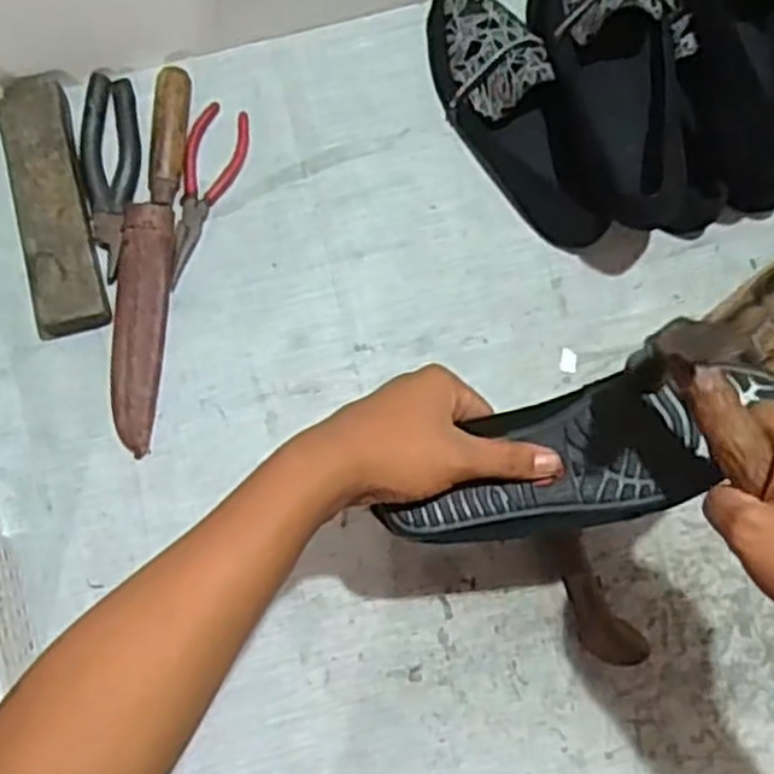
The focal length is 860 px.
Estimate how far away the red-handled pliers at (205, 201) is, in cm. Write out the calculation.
Opposite edges: (218, 103), (172, 289)
Actual span across the view ≈ 15.5 cm
Span in the image = sqrt((218 - 172)^2 + (289 - 103)^2) = 192 px
Depth = focal length * actual span / span in the image = 860 * 15.5 / 192 = 69.4 cm
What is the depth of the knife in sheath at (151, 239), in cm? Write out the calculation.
Opposite edges: (170, 67), (124, 447)
Actual span across the view ≈ 30.1 cm
Span in the image = sqrt((170 - 124)^2 + (447 - 67)^2) = 383 px
Depth = focal length * actual span / span in the image = 860 * 30.1 / 383 = 67.6 cm
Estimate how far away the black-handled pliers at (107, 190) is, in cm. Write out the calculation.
Opposite edges: (110, 79), (110, 284)
Actual span across the view ≈ 16.4 cm
Span in the image = 284 - 79 = 205 px
Depth = focal length * actual span / span in the image = 860 * 16.4 / 205 = 68.8 cm
